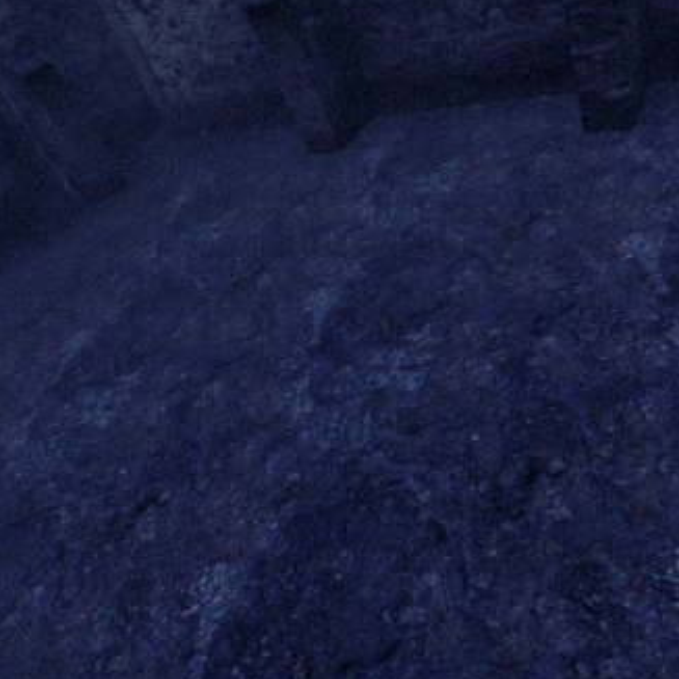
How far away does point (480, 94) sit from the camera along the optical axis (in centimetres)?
955

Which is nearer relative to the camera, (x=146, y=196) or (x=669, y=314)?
(x=669, y=314)

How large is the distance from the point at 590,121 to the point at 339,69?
3.98 m

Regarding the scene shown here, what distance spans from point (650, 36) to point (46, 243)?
9.68m

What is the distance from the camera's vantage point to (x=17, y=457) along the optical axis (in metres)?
7.22

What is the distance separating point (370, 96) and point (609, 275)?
604 cm

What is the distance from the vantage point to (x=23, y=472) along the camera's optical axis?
698 cm

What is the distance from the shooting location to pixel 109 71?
1336cm

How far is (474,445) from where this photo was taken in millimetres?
5004

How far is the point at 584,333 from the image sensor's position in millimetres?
5424

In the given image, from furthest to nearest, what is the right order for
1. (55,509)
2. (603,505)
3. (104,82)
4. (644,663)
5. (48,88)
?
1. (104,82)
2. (48,88)
3. (55,509)
4. (603,505)
5. (644,663)

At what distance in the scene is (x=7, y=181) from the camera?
1201 cm

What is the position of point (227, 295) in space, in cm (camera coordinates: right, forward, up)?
(-129, 813, 52)

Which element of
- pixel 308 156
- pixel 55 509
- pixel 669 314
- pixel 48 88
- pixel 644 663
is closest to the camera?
pixel 644 663

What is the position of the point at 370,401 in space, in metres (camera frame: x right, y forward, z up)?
(0.30, 5.81, -0.55)

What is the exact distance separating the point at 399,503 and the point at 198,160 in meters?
8.91

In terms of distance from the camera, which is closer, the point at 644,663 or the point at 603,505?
the point at 644,663

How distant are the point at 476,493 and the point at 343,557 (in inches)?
41.2

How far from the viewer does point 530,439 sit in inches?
191

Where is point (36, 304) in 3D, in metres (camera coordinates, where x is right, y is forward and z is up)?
(-4.21, 9.94, 0.50)

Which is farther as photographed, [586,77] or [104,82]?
[104,82]

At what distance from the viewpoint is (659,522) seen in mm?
3975

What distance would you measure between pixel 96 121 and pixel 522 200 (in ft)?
30.3
